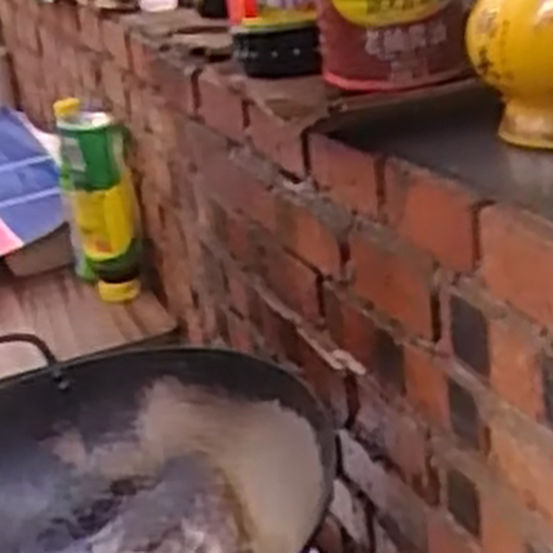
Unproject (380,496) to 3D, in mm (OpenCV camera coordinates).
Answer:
(85, 179, 893)

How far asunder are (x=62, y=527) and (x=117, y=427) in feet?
0.334

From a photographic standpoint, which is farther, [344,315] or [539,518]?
[344,315]

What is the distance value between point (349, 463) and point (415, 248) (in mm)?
278

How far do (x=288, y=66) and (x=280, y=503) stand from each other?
1.208 feet

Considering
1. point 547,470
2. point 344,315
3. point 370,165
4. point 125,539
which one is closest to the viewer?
point 547,470

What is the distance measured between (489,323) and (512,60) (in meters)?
0.165

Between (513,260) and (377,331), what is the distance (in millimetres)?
211

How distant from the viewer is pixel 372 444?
0.878m

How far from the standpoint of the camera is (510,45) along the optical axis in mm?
668

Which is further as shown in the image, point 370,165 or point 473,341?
point 370,165

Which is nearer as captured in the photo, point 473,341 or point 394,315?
point 473,341

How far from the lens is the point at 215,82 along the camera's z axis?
104.6 centimetres

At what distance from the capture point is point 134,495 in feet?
3.277

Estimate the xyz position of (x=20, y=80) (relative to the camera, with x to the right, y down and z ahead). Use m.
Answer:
(-0.465, -0.358, 2.049)

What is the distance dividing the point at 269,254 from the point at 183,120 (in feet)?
0.727

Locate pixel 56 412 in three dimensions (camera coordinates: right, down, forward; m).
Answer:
(-0.208, 0.129, 1.068)

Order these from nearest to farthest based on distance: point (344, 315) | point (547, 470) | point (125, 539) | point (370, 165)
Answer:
point (547, 470), point (370, 165), point (344, 315), point (125, 539)

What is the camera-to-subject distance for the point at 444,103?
78.8cm

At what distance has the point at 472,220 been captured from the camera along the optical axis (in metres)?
0.657

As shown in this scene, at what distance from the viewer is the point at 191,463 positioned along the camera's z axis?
100.3cm

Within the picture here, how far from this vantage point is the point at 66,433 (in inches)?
41.50

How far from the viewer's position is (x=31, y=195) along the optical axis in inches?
66.48
